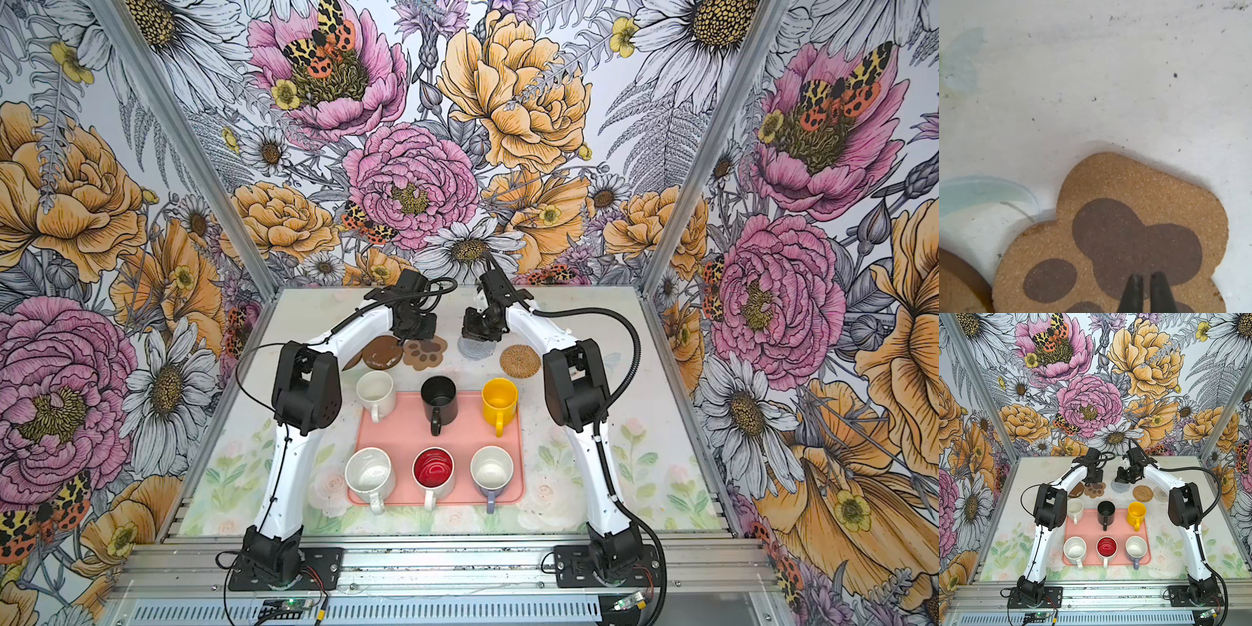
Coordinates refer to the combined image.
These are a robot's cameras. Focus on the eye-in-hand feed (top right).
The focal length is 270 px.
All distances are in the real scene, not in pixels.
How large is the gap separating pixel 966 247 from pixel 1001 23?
4.14 inches

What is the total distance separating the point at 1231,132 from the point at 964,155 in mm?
137

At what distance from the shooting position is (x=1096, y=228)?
5.53 inches

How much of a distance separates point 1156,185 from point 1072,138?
49 millimetres

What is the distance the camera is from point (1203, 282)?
13.8cm

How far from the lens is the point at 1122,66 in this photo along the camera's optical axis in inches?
5.53

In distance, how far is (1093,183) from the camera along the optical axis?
0.456 ft

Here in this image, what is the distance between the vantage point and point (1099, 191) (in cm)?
13.9

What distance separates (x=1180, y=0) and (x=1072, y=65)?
0.07 meters

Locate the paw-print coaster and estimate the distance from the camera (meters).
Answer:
[1131,237], 0.140 meters

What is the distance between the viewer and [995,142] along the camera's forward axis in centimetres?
14.7

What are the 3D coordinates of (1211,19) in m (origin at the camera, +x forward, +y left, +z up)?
(0.135, -0.063, 0.071)

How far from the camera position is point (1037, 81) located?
144 mm

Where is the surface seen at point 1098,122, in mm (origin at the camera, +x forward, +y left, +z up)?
(143, -3, 17)

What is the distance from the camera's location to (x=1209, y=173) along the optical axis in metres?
0.14
